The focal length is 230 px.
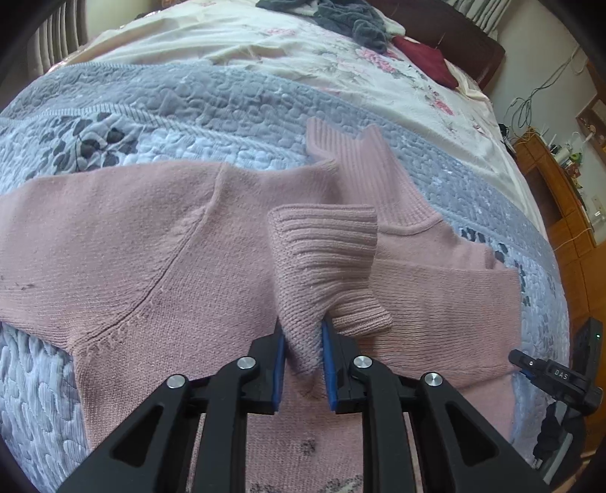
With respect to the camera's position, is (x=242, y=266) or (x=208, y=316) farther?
(x=242, y=266)

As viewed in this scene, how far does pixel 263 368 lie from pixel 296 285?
4.9cm

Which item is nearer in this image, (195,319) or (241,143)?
(195,319)

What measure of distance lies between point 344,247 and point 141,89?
1.006 feet

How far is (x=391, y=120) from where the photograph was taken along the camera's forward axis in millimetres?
333

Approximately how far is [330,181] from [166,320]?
16.5 cm

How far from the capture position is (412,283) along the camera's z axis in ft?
0.670

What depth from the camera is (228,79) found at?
0.774 feet

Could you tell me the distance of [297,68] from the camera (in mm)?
334

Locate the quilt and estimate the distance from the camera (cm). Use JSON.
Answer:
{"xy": [152, 110], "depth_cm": 18.2}

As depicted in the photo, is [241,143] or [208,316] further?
[241,143]

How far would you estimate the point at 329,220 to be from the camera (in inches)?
5.46

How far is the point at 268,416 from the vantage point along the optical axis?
120mm

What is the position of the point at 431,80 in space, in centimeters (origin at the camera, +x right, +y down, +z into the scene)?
(48.0, -66.3, 57.9)

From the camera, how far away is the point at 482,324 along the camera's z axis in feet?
0.673

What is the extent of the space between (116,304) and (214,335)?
0.072 metres

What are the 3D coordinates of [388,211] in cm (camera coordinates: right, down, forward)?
(9.4, -5.1, 23.9)

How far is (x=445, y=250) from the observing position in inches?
9.50

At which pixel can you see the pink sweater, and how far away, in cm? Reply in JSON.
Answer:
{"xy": [152, 265], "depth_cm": 13.5}
